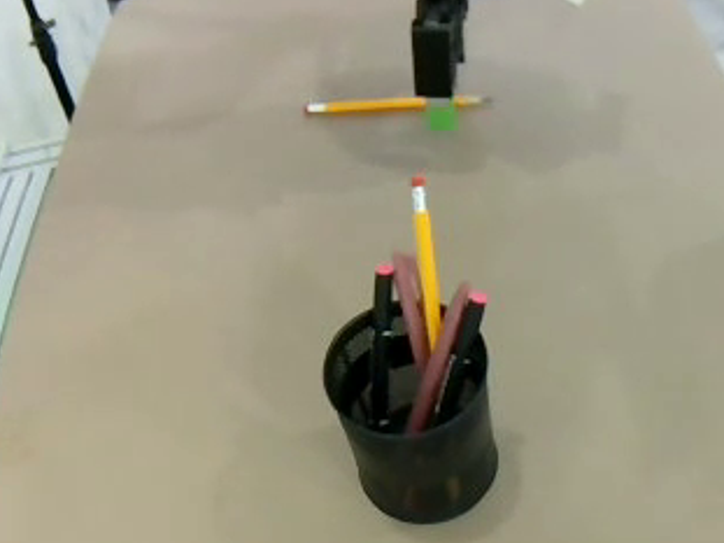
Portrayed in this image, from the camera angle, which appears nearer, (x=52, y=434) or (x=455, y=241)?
(x=52, y=434)

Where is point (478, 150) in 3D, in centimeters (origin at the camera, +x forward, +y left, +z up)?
(66.1, -9.0, 9.6)

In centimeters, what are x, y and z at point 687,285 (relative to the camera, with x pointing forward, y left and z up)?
(53.8, -21.7, -0.7)

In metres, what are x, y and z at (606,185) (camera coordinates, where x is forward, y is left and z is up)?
(0.612, -0.180, 0.067)

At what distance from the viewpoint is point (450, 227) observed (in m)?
0.608

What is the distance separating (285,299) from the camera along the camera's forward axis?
0.588 m

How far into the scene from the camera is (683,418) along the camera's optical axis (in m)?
0.473

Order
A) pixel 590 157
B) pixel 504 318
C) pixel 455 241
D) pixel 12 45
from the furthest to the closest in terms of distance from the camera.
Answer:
1. pixel 12 45
2. pixel 590 157
3. pixel 455 241
4. pixel 504 318

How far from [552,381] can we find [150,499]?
10.23 inches

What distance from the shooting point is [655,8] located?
30.42 inches

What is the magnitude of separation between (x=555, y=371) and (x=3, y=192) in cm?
73.2

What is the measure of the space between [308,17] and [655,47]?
342mm

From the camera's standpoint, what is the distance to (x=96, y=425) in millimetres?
546

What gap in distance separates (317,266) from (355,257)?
0.027 m

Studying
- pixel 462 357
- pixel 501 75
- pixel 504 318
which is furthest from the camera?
pixel 501 75

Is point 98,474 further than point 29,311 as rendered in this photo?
No

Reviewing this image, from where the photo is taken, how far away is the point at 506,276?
56.9 cm

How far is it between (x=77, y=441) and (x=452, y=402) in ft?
0.862

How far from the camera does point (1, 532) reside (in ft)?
1.649

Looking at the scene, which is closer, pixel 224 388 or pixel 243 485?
pixel 243 485

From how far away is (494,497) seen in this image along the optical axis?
1.516ft

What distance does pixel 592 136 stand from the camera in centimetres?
65.3

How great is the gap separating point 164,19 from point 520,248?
1.712ft
